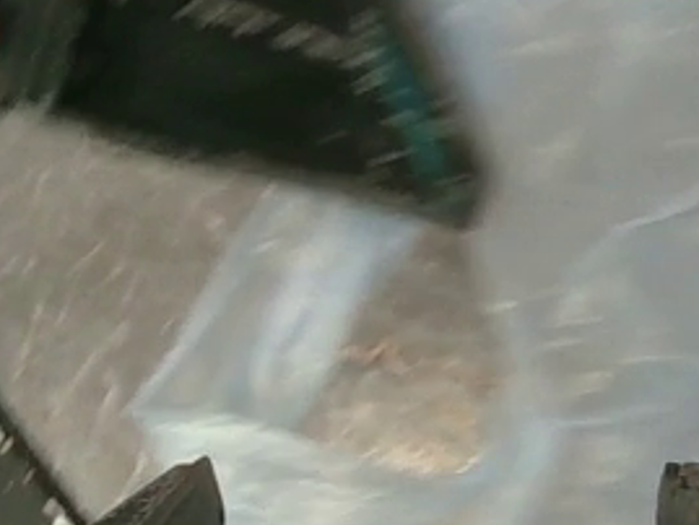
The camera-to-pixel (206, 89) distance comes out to 177 millimetres.
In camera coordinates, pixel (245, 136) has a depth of 181 millimetres.
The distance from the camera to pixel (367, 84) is 185 millimetres.
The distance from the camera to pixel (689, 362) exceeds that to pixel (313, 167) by 129 millimetres.
